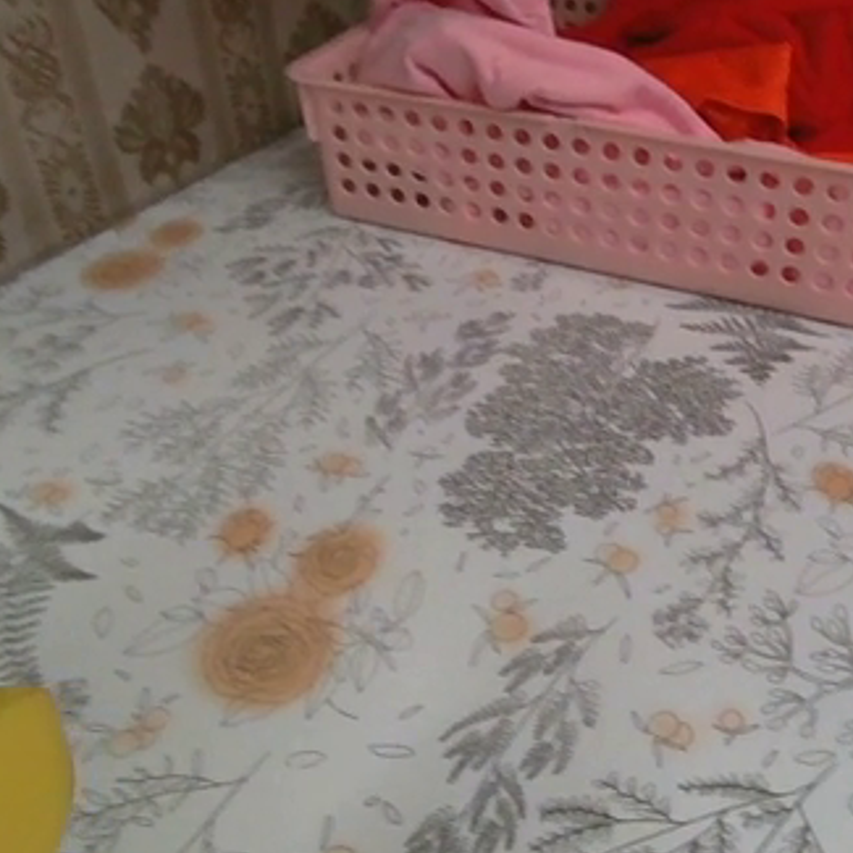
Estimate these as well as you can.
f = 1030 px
How far must you still advance to be level with the basket near (623, 198)? ~40 centimeters
What lateral offset separates the basket near (623, 198) from the gripper's fingertips? right by 3 centimeters
